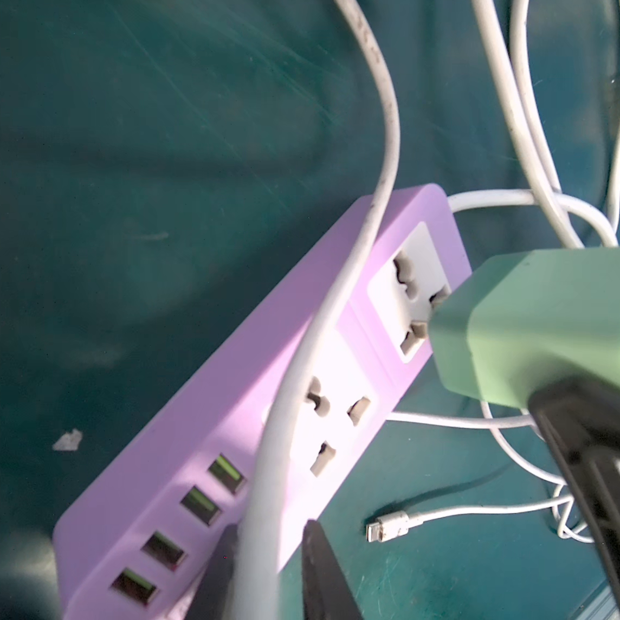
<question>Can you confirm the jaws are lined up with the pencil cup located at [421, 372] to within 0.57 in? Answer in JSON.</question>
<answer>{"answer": null}</answer>
<question>Side of the purple power strip located at [198, 420] with respect to the end effector: left or right? Answer in JSON.</question>
<answer>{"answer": "left"}</answer>
